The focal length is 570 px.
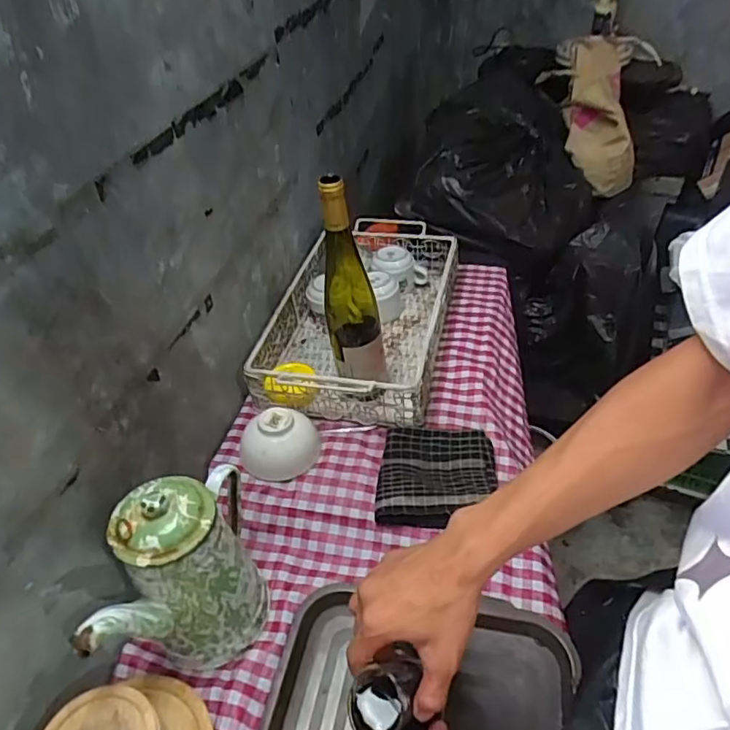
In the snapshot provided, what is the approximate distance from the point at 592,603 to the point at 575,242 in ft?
2.560

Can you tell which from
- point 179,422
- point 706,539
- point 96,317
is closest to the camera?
point 706,539

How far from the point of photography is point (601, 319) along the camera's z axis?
3.610ft

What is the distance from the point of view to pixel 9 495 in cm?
45.1

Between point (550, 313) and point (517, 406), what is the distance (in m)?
0.347

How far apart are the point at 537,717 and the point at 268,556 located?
345 millimetres

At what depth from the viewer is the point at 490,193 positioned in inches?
42.80

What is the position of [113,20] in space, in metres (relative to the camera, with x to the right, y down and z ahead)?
(-0.215, -0.294, 0.495)

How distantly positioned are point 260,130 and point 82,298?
41.2 centimetres

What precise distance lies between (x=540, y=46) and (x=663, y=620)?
1.868m

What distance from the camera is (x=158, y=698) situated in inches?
21.63

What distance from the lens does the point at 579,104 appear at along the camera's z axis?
1.252 metres

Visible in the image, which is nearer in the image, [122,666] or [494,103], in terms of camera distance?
[122,666]

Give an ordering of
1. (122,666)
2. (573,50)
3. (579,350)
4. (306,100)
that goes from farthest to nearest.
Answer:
(573,50)
(579,350)
(306,100)
(122,666)

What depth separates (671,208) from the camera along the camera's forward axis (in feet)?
4.744

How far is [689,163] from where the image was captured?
1445mm

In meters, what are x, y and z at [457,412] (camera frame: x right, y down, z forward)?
(0.133, 0.068, 0.811)

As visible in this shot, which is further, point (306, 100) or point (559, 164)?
point (559, 164)

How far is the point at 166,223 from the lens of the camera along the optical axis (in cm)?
61.3

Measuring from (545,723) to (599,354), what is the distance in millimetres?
772

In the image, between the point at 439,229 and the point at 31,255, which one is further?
the point at 439,229

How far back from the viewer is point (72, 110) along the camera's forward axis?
469 millimetres

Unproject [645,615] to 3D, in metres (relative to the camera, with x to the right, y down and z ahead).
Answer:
(0.211, 0.188, 0.416)
